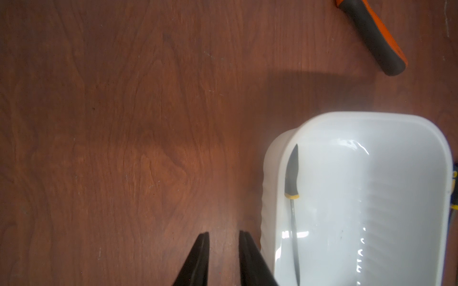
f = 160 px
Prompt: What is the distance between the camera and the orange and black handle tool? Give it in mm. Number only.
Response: 184

